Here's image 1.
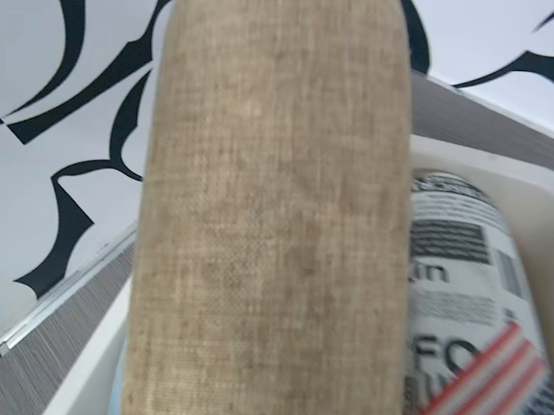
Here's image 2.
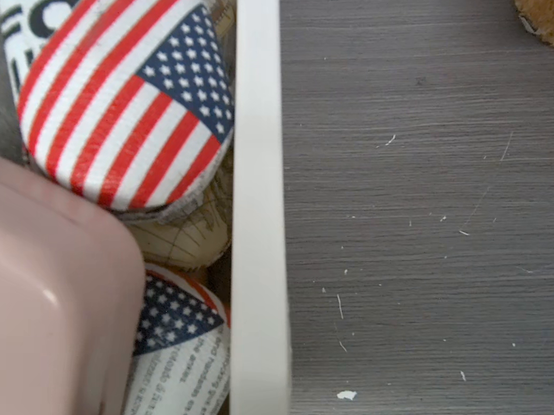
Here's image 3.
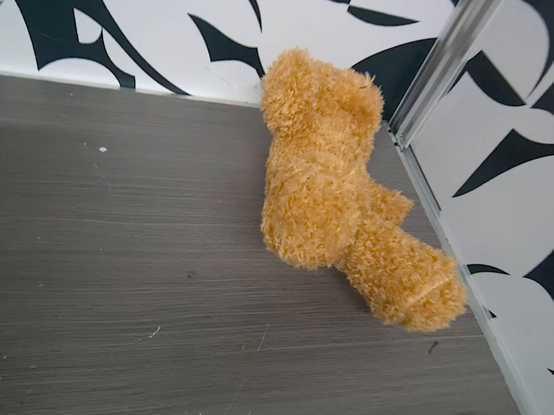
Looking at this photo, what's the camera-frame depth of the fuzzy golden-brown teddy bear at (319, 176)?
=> ~22.1 cm.
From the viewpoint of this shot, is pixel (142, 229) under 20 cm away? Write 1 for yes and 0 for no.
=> 0
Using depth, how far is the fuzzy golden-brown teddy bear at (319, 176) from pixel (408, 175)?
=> ~34.1 cm.
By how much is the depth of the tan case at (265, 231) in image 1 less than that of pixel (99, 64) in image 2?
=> 3.1 cm.
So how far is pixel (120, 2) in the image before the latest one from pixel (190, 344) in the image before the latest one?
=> ~9.2 cm.
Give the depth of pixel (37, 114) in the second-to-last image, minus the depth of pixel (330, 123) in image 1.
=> 2.3 cm.
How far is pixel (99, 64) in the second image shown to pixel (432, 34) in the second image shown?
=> ~32.1 cm.
